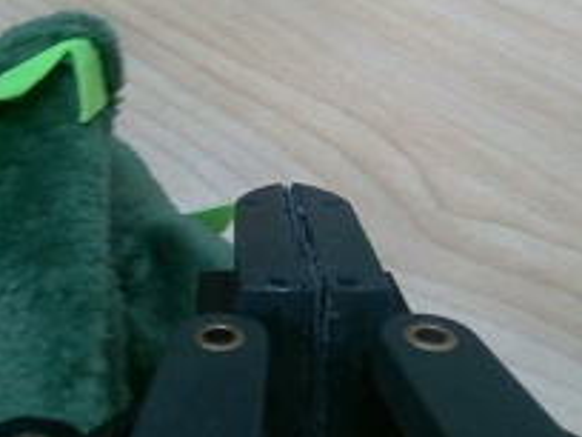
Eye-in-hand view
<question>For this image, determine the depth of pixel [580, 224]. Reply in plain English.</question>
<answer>Along the camera's viewing axis, pixel [580, 224] is 7.0 in out.</answer>
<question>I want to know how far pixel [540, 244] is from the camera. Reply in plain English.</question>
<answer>As far as I can tell, pixel [540, 244] is 7.0 in from the camera.</answer>
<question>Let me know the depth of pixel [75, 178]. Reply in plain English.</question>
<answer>As far as I can tell, pixel [75, 178] is 3.8 in from the camera.</answer>
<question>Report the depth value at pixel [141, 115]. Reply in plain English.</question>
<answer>The z-distance from the camera to pixel [141, 115] is 8.7 in.</answer>
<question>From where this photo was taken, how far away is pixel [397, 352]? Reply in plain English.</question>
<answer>The distance from the camera to pixel [397, 352] comes out to 2.8 in.</answer>
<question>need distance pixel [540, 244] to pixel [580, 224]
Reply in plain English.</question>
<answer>The actual distance between pixel [540, 244] and pixel [580, 224] is close to 0.5 in.</answer>
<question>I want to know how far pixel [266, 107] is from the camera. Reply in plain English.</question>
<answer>Looking through the camera, pixel [266, 107] is about 8.5 in away.</answer>
